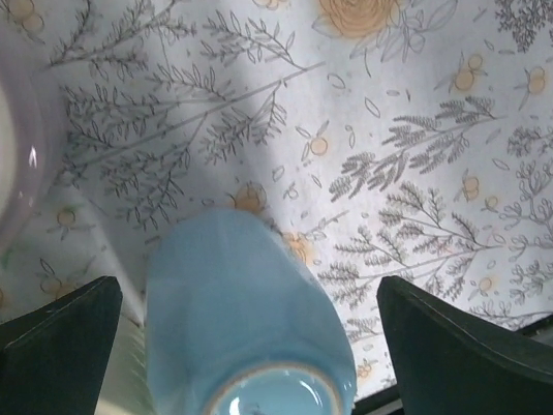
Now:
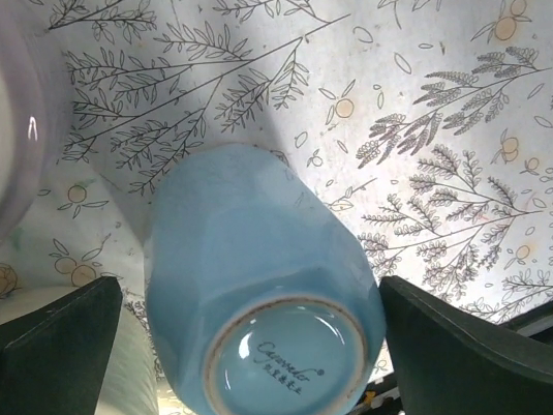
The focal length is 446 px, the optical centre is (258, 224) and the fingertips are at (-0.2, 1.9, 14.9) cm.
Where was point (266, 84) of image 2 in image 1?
[247, 122]
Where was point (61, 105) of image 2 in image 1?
[57, 134]
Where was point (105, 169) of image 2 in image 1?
[94, 195]
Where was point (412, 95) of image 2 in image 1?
[381, 136]
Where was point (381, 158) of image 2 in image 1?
[353, 193]
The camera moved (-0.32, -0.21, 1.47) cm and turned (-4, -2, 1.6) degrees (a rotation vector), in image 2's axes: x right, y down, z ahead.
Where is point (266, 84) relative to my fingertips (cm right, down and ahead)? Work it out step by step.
Match in image 1: (247, 122)
Lens distortion: small
With the camera's turn undone = (247, 122) rotated by (4, 2, -1.6) degrees = (259, 89)
Disparity in x = 259 - 266 = -7 px, too small to triangulate
Depth: about 20.3 cm
Right of the camera = (x - centre x) * depth / focal length = (266 - 258) * 20.3 / 446 = 0.4 cm
Down from the camera = (y - centre y) * depth / focal length = (84 - 224) * 20.3 / 446 = -6.4 cm
From the fingertips = (right, down, depth) - fingertips = (0.4, -6.4, 20.3) - (-0.2, 1.9, 14.9) = (0.6, -8.3, 5.4) cm
Would the fingertips close on that exact spot? no
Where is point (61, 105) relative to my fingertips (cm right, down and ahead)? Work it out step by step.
Match in image 1: (57, 134)
Lens distortion: small
With the camera's turn undone = (57, 134) rotated by (4, 2, -1.6) degrees = (70, 108)
Disparity in x = 70 - 61 = 9 px, too small to triangulate
Depth: about 18.4 cm
Right of the camera = (x - centre x) * depth / focal length = (61 - 258) * 18.4 / 446 = -8.1 cm
Down from the camera = (y - centre y) * depth / focal length = (105 - 224) * 18.4 / 446 = -4.9 cm
From the fingertips = (right, down, depth) - fingertips = (-8.1, -4.9, 18.4) - (-0.2, 1.9, 14.9) = (-7.9, -6.8, 3.5) cm
Would the fingertips close on that exact spot? no
